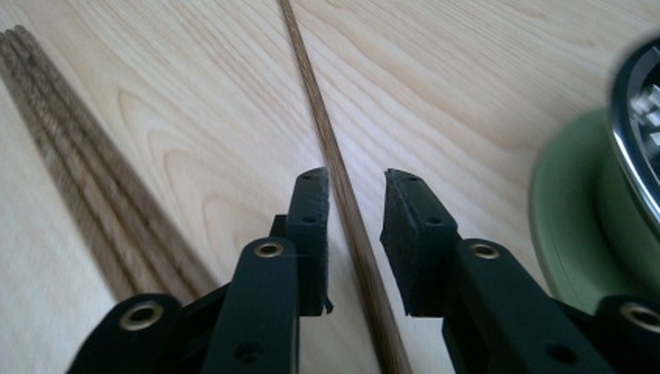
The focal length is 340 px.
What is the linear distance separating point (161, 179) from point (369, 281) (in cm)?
9.4

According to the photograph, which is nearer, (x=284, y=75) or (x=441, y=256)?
(x=441, y=256)

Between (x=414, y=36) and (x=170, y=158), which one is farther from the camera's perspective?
(x=414, y=36)

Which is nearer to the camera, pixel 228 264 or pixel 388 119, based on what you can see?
pixel 228 264

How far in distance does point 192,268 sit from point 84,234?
0.045 m

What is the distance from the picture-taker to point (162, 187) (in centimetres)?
13.9

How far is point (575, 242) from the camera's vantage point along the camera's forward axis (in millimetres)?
132

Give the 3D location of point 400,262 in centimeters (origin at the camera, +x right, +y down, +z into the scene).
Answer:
(1.8, 1.9, 8.6)

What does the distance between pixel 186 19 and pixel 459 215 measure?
0.181 meters

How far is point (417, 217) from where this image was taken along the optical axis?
77 mm

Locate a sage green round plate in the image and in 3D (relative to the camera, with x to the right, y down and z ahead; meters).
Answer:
(581, 218), at (0.103, 0.013, 0.137)

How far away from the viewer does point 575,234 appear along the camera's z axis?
13.3 cm

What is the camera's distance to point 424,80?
17.7 cm

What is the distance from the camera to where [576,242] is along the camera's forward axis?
132 millimetres

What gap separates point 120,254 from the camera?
0.408ft

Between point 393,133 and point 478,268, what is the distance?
10.3 centimetres

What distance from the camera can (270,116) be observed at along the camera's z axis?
16.0 cm

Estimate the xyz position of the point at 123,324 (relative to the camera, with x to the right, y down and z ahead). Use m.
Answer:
(-0.034, 0.023, 0.055)
